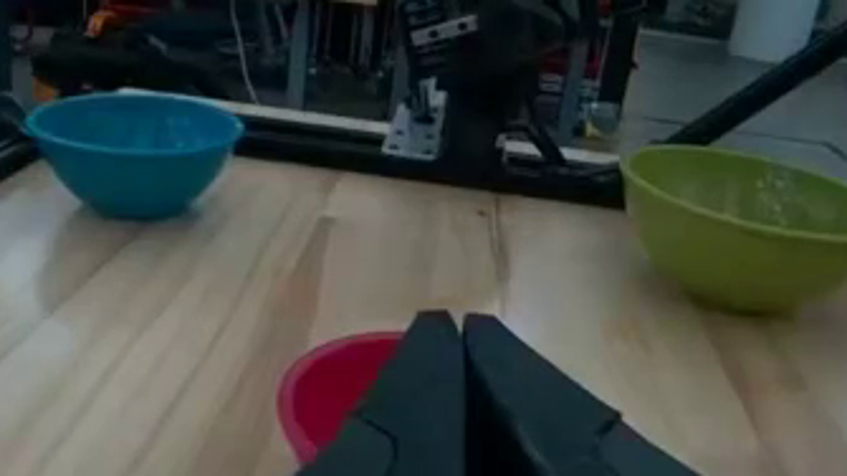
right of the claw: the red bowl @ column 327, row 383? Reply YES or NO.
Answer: NO
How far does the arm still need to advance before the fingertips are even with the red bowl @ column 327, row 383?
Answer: Roughly 21.3 cm
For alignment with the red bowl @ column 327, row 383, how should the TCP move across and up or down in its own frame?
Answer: 4.4 cm left and 13.5 cm down
